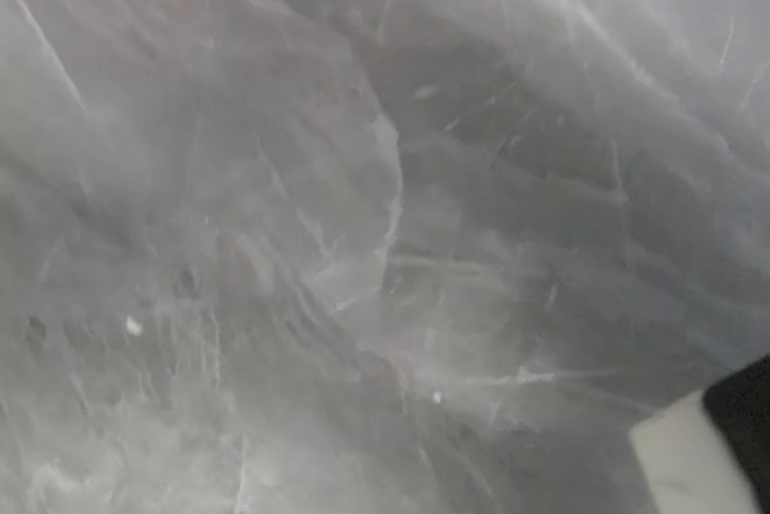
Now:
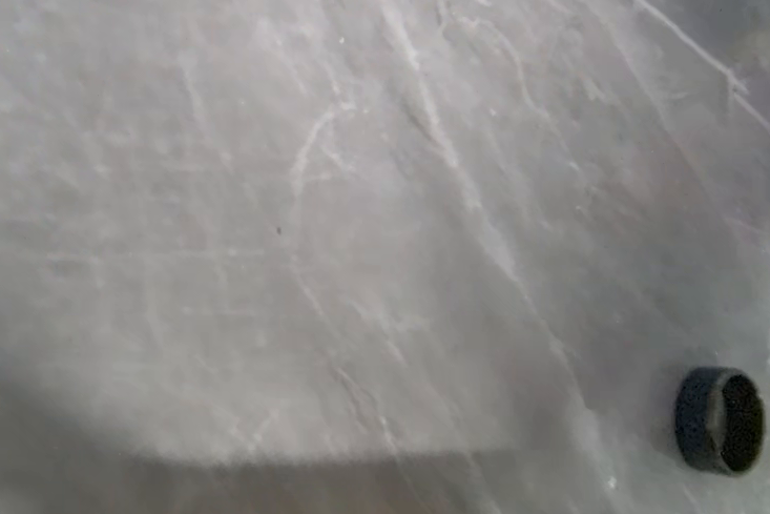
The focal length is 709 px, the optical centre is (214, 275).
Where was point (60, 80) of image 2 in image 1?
out of view
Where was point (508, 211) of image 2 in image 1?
out of view
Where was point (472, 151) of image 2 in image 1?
out of view
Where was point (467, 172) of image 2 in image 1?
out of view
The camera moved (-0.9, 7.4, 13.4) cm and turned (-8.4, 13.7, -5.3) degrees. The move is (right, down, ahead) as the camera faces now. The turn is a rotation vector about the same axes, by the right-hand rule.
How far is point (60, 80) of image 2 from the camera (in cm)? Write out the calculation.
In image 1: out of view, so can't triangulate
Estimated depth ≈ 9.7 cm
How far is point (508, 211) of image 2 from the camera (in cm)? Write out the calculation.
In image 1: out of view, so can't triangulate
Estimated depth ≈ 13.5 cm
